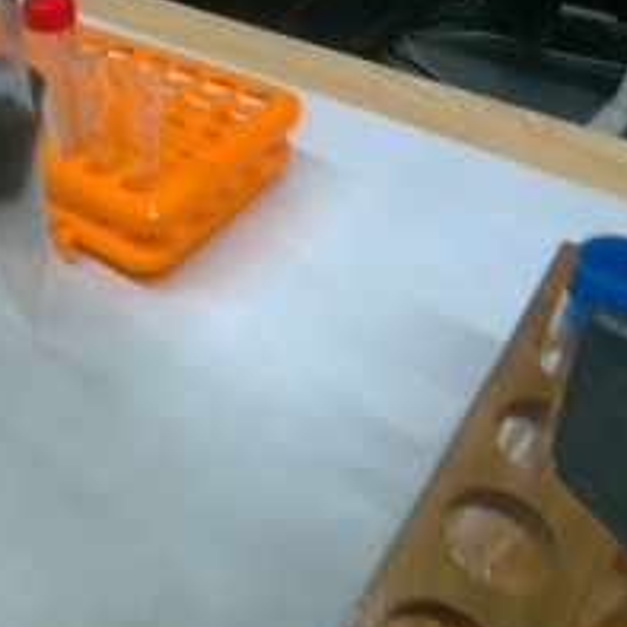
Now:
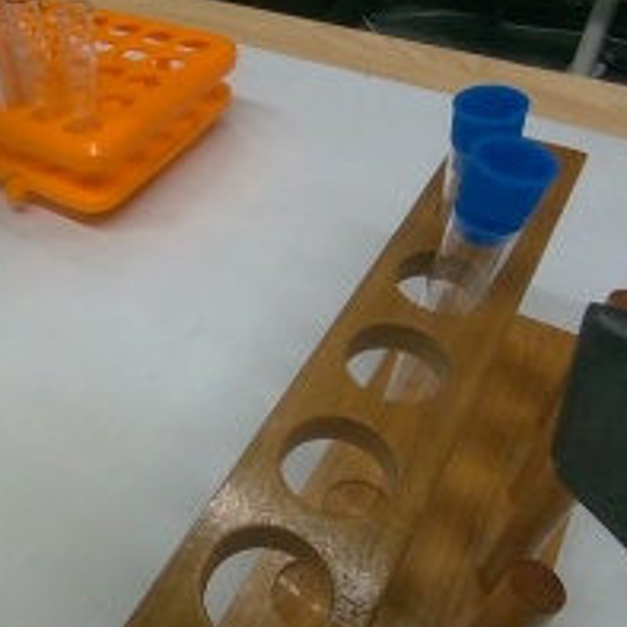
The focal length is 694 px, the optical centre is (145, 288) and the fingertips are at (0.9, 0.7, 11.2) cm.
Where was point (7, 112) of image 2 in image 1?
[61, 161]
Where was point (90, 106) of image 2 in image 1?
[150, 161]
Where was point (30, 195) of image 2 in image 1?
[78, 246]
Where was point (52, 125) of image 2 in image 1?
[109, 179]
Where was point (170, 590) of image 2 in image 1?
out of view
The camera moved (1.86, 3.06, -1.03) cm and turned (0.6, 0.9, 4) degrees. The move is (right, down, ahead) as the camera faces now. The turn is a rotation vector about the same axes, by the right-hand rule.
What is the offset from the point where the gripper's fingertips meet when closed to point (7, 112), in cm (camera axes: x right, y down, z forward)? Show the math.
Same point in image 1: (61, 161)
Lens distortion: small
Without the rotation = (61, 161) rotated by (-0.6, -0.9, -4) degrees = (42, 175)
Parallax in y = 175 - 112 = 63 px
Pixels from centre = 175 - 288 = -113 px
Depth = (focal length × move down - pixels from centre × move ahead) / parallax = (694 × 3.06 - (-113) × (-1.03)) / 63 = (2123.64 - 116.39) / 63 = 2007.25 / 63 = 31.9 cm
Right of the camera = (x - centre x) × depth / focal length = (7 - 145) × 31.9 / 694 = -6.3 cm
Down from the camera = (y - centre y) × depth / focal length = (112 - 288) × 31.9 / 694 = -8.1 cm
Offset = (right, down, depth) - fingertips = (-6.3, -8.1, 31.9) - (0.9, 0.7, 11.2) = (-7.2, -8.8, 20.7) cm
Would the fingertips close on that exact spot? no
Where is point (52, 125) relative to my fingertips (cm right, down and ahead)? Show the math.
Same point in image 1: (109, 179)
Lens distortion: small
Without the rotation = (109, 179) rotated by (-0.6, -0.9, -4) degrees = (91, 189)
Parallax in y = 189 - 125 = 64 px
Pixels from centre = 189 - 288 = -99 px
Depth = (focal length × move down - pixels from centre × move ahead) / parallax = (694 × 3.06 - (-99) × (-1.03)) / 64 = (2123.64 - 101.97) / 64 = 2021.67 / 64 = 31.6 cm
Right of the camera = (x - centre x) × depth / focal length = (52 - 145) × 31.6 / 694 = -4.2 cm
Down from the camera = (y - centre y) × depth / focal length = (125 - 288) × 31.6 / 694 = -7.4 cm
Offset = (right, down, depth) - fingertips = (-4.2, -7.4, 31.6) - (0.9, 0.7, 11.2) = (-5.1, -8.1, 20.4) cm
Would the fingertips close on that exact spot? no
